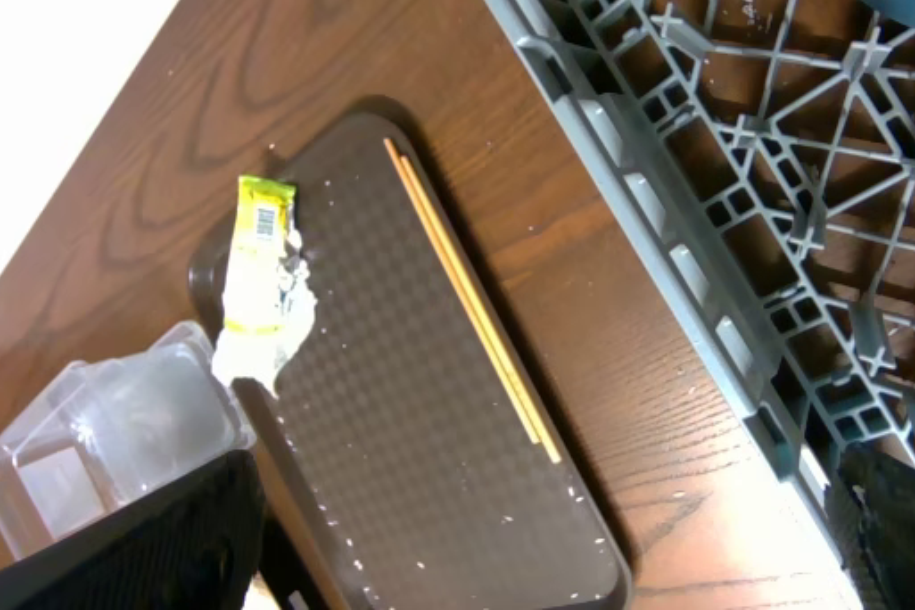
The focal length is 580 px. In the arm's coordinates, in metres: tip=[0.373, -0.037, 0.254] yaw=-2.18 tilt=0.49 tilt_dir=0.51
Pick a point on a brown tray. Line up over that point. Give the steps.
Brown tray: at (457, 523)
Spot straight below the gripper: (737, 260)
Gap right in the image ≈ -0.200 m
Gap up in the image ≈ -0.236 m
Image right, in the arm's axes = (cos(yaw), sin(yaw)) = (cos(-2.18), sin(-2.18)) = (-0.572, -0.820)
Image up, in the arm's axes = (-sin(yaw), cos(yaw)) = (0.820, -0.572)
Move = gap right · image right + gap up · image up = -0.200 · (-0.572, -0.820) + (-0.236) · (0.820, -0.572) = (-0.079, 0.299) m
Target = tip + move = (0.373, -0.037) + (-0.079, 0.299) = (0.294, 0.262) m
Length of the move = √((-0.079)² + 0.299²) = 0.309 m
Lined up before moving (within 0.02 m)? 0.309 ≥ 0.02, so no
